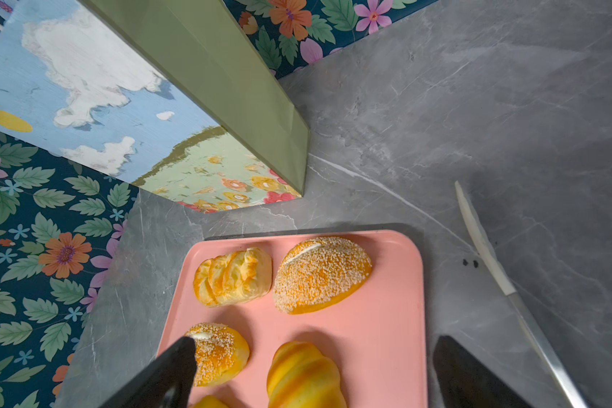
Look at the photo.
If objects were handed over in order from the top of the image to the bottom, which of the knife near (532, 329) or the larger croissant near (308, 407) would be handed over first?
the knife

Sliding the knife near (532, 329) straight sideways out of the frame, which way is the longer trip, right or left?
left

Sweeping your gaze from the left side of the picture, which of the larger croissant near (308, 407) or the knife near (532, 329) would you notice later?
the knife

